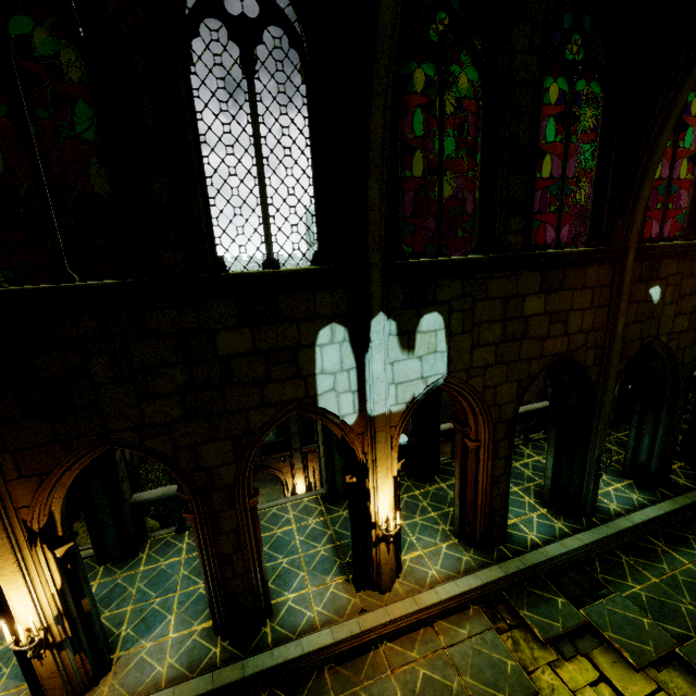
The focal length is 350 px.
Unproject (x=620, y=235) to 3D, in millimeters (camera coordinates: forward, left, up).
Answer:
(7488, -5862, 2422)

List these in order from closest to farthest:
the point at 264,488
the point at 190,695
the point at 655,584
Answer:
the point at 190,695 < the point at 655,584 < the point at 264,488

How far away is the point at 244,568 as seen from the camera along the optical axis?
6555mm

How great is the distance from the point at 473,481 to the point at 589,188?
22.7 feet

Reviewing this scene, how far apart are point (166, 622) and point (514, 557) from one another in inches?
311

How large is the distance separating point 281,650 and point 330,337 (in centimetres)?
596

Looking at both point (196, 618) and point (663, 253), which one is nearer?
point (196, 618)

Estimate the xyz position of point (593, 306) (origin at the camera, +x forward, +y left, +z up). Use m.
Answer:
(7.77, -5.48, 0.93)

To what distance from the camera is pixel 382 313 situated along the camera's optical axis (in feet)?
19.9

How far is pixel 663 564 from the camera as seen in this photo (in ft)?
27.1

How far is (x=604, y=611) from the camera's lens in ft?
23.6

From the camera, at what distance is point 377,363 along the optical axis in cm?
626

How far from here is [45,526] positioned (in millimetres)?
5367

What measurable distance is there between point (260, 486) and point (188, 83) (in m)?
24.8

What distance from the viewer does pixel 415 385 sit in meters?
6.80

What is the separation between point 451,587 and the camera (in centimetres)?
755

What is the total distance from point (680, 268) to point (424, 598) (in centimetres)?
968

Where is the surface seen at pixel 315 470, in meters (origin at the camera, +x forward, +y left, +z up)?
(20.67, 1.91, -7.27)

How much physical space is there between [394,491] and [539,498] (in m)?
5.63

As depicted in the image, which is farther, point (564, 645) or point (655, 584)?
point (655, 584)

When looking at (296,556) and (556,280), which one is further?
(296,556)

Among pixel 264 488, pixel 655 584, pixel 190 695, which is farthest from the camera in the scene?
pixel 264 488

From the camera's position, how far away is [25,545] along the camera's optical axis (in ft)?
17.2
